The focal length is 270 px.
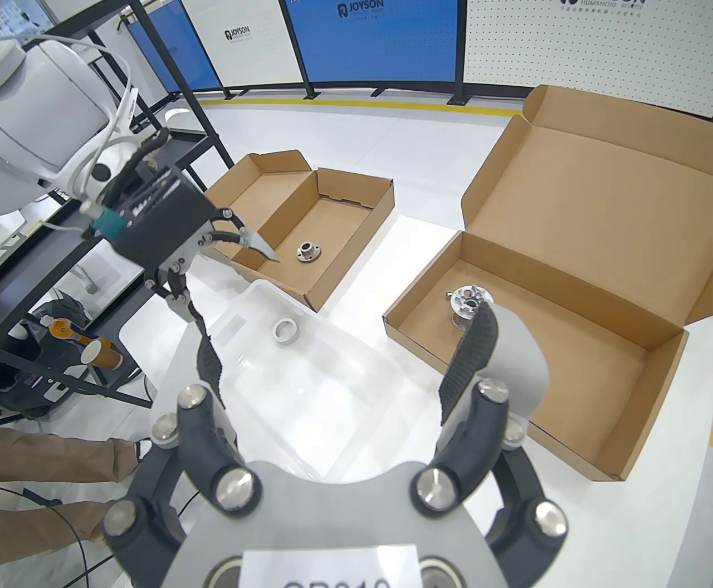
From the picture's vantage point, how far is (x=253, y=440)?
0.415 metres

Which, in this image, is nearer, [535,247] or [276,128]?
[535,247]

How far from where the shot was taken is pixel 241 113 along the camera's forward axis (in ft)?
8.064

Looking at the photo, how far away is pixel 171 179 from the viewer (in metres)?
0.174

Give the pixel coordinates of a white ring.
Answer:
[287, 331]

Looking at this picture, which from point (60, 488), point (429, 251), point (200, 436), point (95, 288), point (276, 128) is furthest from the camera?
point (276, 128)

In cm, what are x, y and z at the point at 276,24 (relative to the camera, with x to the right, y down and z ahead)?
(-52.0, -204.4, 187.7)

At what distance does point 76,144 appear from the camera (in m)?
0.219

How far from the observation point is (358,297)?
0.504 m

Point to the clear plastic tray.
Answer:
[334, 389]

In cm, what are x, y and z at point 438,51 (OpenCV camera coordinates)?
(55.6, -147.1, 151.2)

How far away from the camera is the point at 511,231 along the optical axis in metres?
0.401

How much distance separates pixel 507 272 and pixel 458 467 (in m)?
0.446

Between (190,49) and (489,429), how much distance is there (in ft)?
12.434

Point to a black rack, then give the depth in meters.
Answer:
(184, 139), 0.777 meters

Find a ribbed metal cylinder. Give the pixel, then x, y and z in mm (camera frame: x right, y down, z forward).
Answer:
(467,301), at (176, 11, 390)

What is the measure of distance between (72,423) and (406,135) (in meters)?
2.303

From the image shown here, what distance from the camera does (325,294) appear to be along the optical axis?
509mm

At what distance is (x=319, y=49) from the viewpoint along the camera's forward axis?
186.9 centimetres

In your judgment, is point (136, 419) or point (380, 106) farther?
point (380, 106)

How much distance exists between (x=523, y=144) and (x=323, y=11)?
6.914 ft
